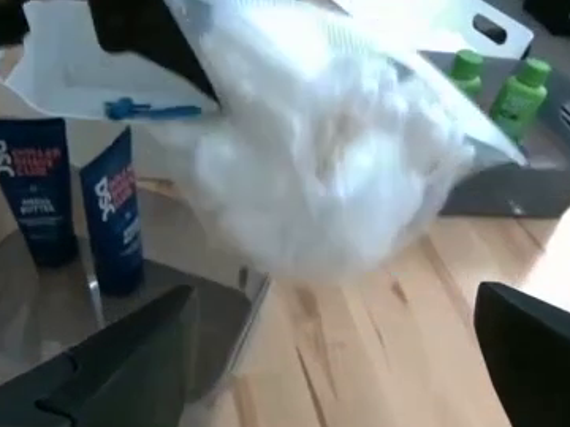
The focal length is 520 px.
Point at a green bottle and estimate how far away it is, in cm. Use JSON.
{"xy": [521, 94], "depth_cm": 43.9}
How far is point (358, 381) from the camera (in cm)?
30.5
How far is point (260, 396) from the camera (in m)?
0.289
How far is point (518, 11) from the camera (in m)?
3.400
